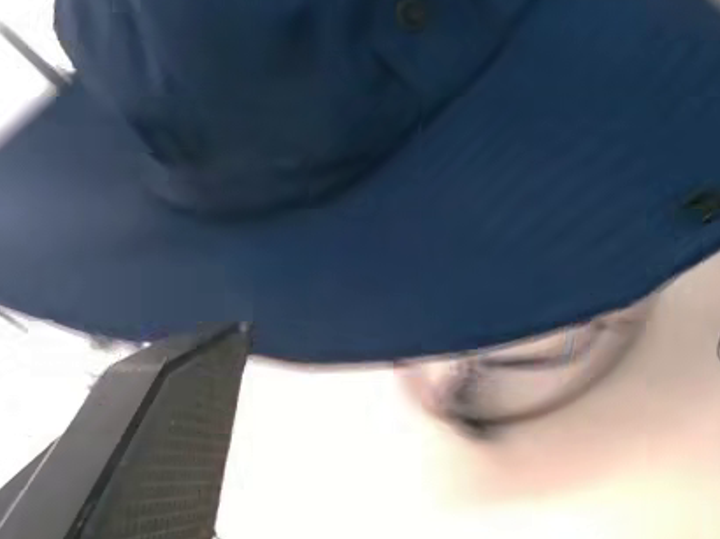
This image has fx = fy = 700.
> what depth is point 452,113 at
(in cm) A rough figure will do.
About 20 cm
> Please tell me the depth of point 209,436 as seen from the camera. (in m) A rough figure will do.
About 0.09 m
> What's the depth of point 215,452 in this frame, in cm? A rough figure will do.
About 9 cm
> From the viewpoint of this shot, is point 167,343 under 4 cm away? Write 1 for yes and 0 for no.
0
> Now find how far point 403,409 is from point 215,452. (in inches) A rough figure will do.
About 15 in
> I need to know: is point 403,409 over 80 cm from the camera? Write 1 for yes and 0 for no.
0
